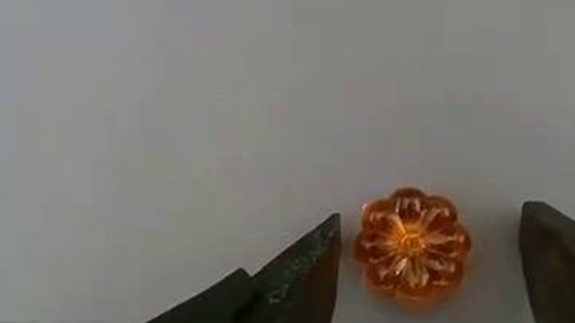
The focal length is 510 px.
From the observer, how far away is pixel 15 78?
0.131 meters

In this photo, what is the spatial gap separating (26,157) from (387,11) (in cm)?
8.8

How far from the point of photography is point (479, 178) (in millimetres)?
106

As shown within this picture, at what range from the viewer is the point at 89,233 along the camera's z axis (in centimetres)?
11.9

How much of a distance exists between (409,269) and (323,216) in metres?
0.021

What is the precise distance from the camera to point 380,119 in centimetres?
11.3

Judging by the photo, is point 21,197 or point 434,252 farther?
point 21,197

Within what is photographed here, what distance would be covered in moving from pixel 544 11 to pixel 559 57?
0.012 metres

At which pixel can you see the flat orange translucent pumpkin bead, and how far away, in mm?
(411, 244), 104 mm

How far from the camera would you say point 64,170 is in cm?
12.3

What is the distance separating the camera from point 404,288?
0.103m

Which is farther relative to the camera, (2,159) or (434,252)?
(2,159)

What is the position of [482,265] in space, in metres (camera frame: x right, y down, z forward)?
(0.041, 0.022, 0.103)

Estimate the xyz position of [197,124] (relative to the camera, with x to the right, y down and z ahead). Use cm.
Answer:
(-2.0, -0.9, 12.0)

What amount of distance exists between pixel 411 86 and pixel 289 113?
0.028 m

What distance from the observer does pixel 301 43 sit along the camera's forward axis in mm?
120

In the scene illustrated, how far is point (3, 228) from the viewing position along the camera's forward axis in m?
0.123
